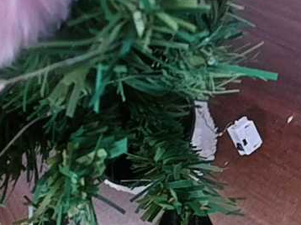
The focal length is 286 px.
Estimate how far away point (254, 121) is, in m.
0.243
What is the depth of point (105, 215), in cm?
25.9
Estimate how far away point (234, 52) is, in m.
0.281
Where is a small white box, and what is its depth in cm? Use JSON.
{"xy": [245, 136], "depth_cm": 23.4}
